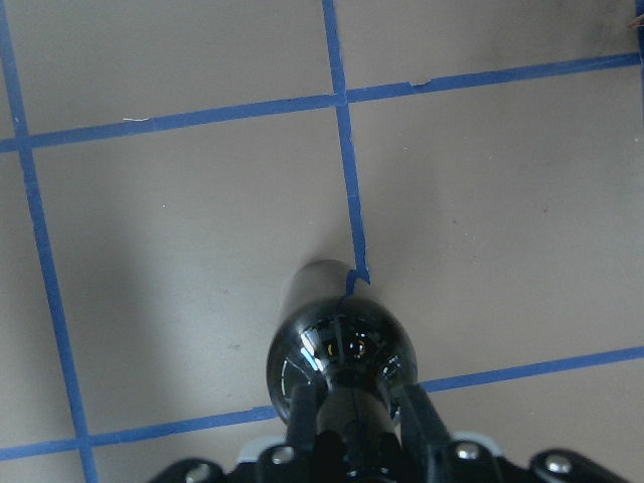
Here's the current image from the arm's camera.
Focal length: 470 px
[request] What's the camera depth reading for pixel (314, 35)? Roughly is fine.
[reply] 35 centimetres
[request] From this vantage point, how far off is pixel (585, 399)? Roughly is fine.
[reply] 39 centimetres
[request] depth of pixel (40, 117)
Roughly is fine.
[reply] 34 centimetres
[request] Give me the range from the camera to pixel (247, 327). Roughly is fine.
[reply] 37 centimetres
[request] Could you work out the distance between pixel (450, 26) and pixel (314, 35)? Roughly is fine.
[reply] 10 centimetres
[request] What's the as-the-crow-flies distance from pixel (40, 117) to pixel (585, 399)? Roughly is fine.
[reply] 49 centimetres
